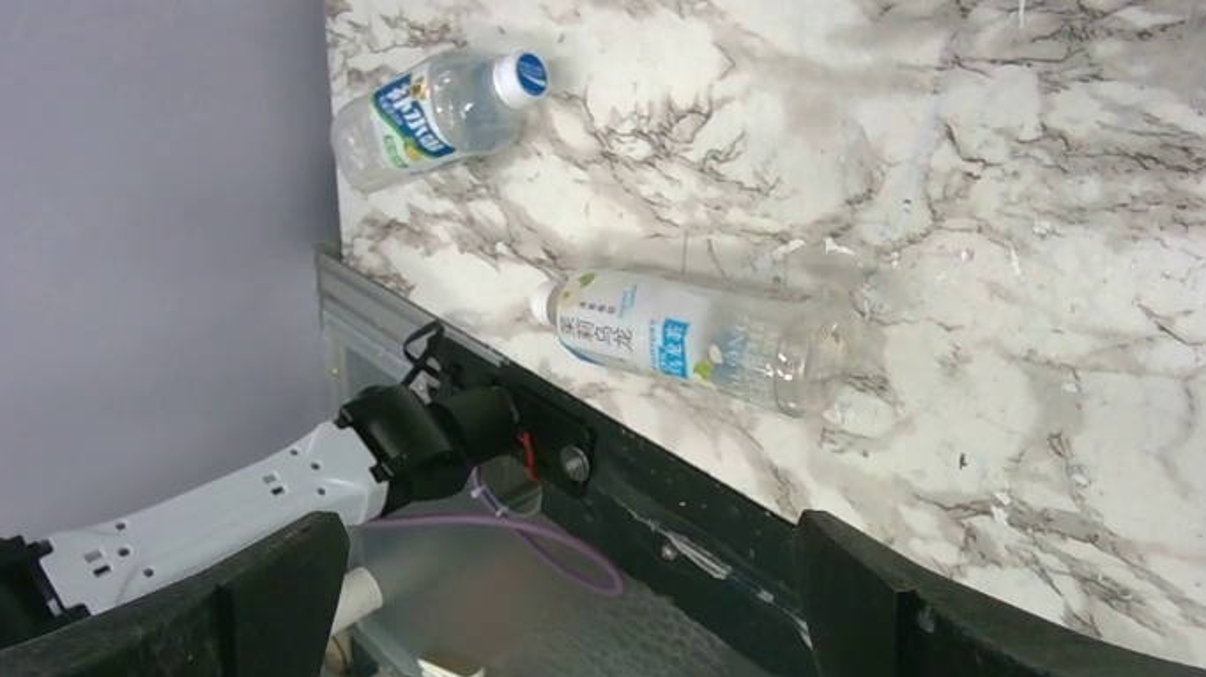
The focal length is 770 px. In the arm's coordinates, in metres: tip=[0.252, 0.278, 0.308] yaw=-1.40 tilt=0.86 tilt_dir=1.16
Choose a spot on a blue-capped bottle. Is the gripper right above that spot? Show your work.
Blue-capped bottle: pixel (441, 115)
Where the gripper would land: (1034, 263)
Error right in the picture ≈ -0.338 m
Error up in the picture ≈ 0.051 m
Picture right, in the arm's axes = (cos(yaw), sin(yaw)) = (cos(-1.40), sin(-1.40)) = (0.170, -0.985)
Picture up, in the arm's axes = (-sin(yaw), cos(yaw)) = (0.985, 0.170)
Move = error right · picture right + error up · picture up = -0.338 · (0.170, -0.985) + 0.051 · (0.985, 0.170) = (-0.007, 0.342) m
Target = tip + move = (0.252, 0.278) + (-0.007, 0.342) = (0.245, 0.620) m
Distance to move = √((-0.007)² + 0.342²) = 0.342 m
Lined up (within 0.02 m)? 0.342 ≥ 0.02, so no
